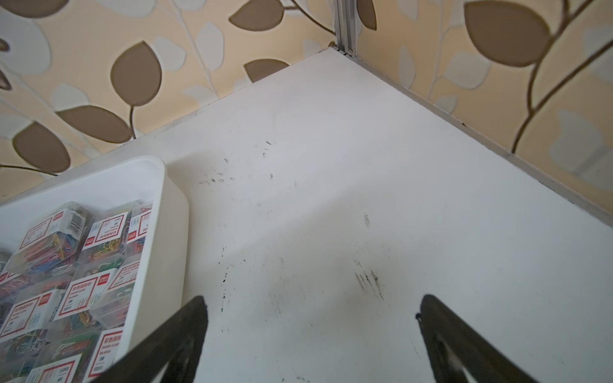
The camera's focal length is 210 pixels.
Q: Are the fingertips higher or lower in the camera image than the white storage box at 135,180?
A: Lower.
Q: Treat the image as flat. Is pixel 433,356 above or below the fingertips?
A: Below.
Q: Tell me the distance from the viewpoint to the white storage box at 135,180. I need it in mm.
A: 286 mm.
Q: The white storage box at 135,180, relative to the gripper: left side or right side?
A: Left.
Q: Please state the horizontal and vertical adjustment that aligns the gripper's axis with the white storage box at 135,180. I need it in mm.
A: Left by 238 mm, down by 31 mm.
